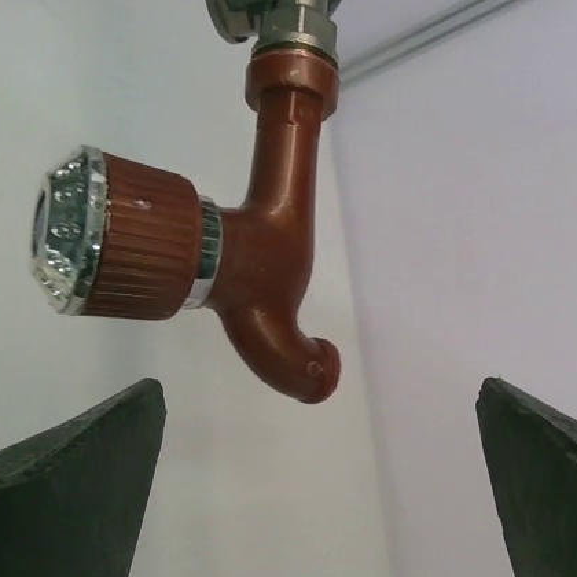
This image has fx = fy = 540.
the knob at (125, 246) range from camera (cm) = 12.1
true width of the knob at (125, 246) (cm) = 4.3
